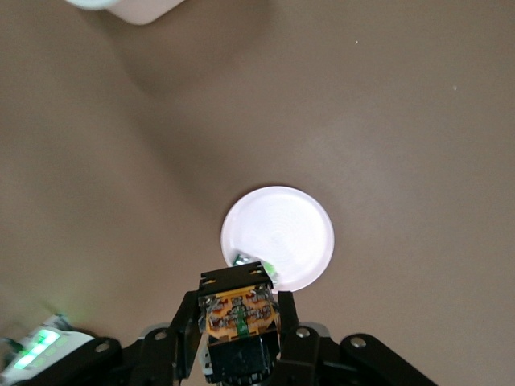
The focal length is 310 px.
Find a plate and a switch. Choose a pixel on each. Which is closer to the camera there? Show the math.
Plate: at (286, 228), depth ≈ 52.6 cm
Switch: at (241, 311), depth ≈ 14.2 cm
Compare the depths: 14.2 < 52.6
Closer to the camera: switch
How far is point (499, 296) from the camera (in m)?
0.524
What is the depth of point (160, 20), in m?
0.491
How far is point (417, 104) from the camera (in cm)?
48.6
